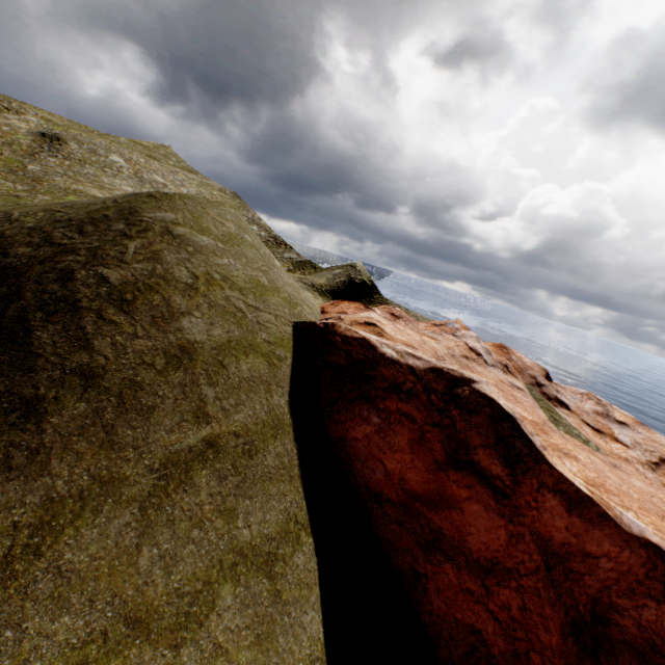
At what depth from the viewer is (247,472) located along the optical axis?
12.1m

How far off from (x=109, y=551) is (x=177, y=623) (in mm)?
2640

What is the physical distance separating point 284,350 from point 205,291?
4.56 meters

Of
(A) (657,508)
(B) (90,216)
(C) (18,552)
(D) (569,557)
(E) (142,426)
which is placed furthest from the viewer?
(A) (657,508)

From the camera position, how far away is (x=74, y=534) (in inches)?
346

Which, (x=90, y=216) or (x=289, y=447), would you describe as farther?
(x=90, y=216)

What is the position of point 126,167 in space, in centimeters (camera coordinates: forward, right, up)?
(3881, -2408, 1922)

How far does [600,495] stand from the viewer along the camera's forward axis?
12.6 m

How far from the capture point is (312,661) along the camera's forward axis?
33.0ft

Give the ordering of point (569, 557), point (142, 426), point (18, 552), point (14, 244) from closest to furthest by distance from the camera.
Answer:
1. point (18, 552)
2. point (142, 426)
3. point (569, 557)
4. point (14, 244)

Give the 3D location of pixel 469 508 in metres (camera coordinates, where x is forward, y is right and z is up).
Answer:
(13.22, 5.43, -7.00)

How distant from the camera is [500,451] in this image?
13289 millimetres

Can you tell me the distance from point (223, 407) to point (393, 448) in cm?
728

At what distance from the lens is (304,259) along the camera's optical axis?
45.2m

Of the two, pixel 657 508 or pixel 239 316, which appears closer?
pixel 239 316

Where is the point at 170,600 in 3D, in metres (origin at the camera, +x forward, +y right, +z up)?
(9.04, -4.39, -7.27)

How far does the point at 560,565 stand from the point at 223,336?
1569cm

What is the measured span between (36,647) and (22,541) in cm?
232

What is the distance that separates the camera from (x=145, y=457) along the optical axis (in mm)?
10609

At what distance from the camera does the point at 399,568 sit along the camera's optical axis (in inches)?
535

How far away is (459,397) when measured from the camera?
1422cm

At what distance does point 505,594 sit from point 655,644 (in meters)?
6.05

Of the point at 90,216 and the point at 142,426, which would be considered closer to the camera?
the point at 142,426
